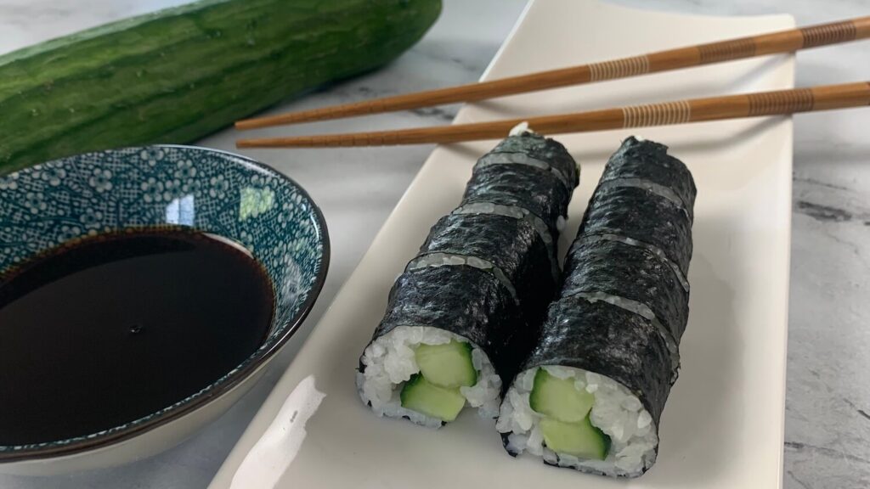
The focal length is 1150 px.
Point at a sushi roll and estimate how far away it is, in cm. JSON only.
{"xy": [611, 325], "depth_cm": 25.8}
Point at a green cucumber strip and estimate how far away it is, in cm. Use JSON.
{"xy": [575, 439], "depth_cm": 25.4}
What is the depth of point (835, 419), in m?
0.284
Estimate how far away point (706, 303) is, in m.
0.299
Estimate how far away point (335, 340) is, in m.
0.285
